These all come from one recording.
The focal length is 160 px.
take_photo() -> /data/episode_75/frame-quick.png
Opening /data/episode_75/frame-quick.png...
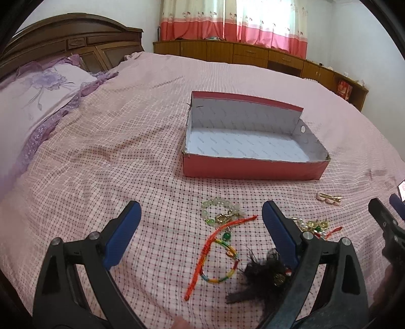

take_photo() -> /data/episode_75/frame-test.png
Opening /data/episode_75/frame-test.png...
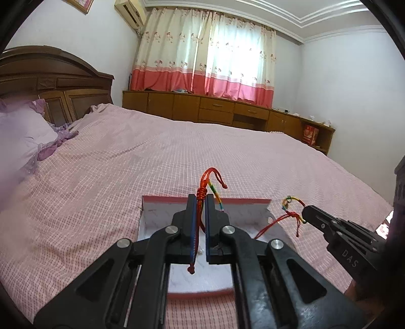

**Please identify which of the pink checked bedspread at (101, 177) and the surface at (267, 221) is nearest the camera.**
The surface at (267, 221).

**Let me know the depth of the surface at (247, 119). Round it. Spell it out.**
Ninety-two inches.

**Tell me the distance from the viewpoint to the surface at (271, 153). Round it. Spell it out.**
Thirty-three inches.

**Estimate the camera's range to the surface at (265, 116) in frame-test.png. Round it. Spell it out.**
Eighty-eight inches.

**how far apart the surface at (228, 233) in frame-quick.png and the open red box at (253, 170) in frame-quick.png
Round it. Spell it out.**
Four inches.

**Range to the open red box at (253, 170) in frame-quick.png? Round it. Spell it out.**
Nine inches.

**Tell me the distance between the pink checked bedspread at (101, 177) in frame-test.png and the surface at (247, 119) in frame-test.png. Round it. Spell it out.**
Ninety-one inches.

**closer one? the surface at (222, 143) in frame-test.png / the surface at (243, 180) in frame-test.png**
The surface at (243, 180) in frame-test.png.

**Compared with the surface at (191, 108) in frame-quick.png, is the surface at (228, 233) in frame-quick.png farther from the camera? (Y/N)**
N.

